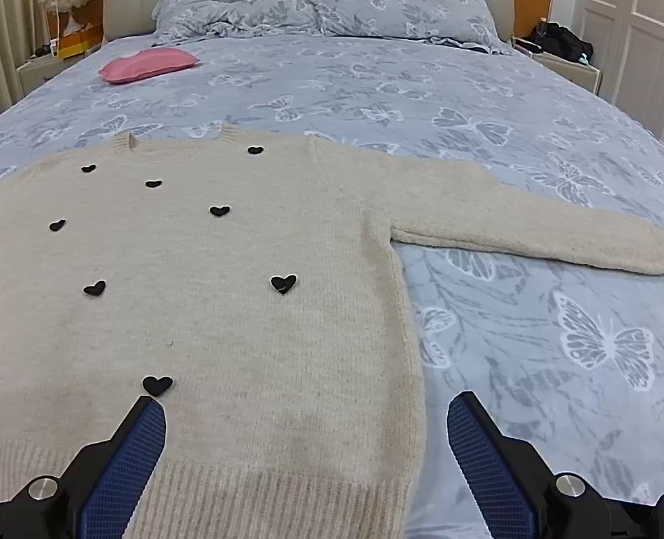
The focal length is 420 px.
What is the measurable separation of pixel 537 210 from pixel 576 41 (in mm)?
2055

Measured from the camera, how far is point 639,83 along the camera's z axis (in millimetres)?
1438

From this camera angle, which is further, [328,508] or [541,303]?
[541,303]

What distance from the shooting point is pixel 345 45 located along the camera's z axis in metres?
1.139

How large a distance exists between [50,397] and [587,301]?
45.7 cm

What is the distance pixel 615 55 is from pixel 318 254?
2.180 metres

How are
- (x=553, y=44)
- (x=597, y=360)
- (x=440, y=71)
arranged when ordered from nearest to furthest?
1. (x=597, y=360)
2. (x=440, y=71)
3. (x=553, y=44)

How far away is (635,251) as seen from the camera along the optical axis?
0.410m

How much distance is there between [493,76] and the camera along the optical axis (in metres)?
1.006

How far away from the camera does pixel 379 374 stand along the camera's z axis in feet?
0.871

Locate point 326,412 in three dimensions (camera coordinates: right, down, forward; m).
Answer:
(-0.003, 0.086, 0.244)

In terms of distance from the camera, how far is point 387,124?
631 millimetres

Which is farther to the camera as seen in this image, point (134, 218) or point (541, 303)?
point (134, 218)

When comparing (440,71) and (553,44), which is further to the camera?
(553,44)

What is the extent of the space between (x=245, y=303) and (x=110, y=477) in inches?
9.48

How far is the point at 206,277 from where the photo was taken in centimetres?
33.5

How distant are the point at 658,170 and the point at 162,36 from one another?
150.0 cm

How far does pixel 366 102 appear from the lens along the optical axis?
0.715m

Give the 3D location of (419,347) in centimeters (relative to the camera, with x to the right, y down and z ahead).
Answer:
(6.5, 5.6, 30.1)

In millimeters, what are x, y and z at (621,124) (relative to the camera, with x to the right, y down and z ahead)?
(738, -376, 837)

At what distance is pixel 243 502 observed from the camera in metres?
0.198

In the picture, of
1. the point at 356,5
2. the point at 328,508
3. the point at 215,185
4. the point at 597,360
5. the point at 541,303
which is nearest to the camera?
the point at 328,508

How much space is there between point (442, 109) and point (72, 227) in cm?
63.9
